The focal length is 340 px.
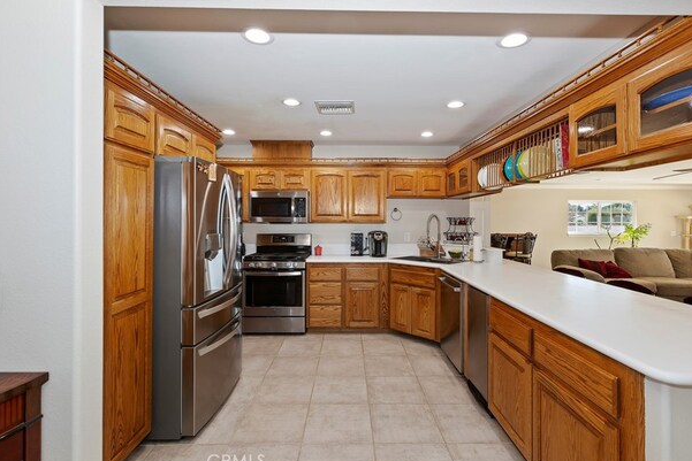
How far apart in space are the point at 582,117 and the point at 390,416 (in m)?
2.25

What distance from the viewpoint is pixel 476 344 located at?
8.31 feet

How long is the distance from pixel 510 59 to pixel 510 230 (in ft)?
21.8

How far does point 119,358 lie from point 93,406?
0.54 m

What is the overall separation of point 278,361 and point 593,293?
266 centimetres

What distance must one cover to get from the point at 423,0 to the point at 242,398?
275 centimetres

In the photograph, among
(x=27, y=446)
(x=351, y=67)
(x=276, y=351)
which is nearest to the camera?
(x=27, y=446)

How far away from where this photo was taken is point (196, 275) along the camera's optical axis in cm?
206

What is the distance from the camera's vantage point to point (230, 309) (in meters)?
2.54

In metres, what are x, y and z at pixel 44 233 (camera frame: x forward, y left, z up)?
(1.13, 1.01, -0.01)

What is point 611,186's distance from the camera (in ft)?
26.0

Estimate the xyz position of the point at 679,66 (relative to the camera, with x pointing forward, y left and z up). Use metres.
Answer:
(1.36, -1.36, 0.67)

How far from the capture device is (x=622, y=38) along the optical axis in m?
1.91

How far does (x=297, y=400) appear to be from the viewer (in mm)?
2573

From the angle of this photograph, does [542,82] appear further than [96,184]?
Yes

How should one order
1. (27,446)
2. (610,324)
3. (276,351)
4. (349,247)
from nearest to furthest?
(27,446) < (610,324) < (276,351) < (349,247)

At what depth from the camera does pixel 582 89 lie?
6.25ft

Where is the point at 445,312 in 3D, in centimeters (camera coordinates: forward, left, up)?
(335, -98, -81)

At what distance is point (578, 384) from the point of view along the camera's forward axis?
4.47 feet

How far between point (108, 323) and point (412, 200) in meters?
3.81

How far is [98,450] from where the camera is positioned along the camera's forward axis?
4.21 feet

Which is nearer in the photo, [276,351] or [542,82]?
[542,82]

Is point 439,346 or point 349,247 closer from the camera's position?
point 439,346
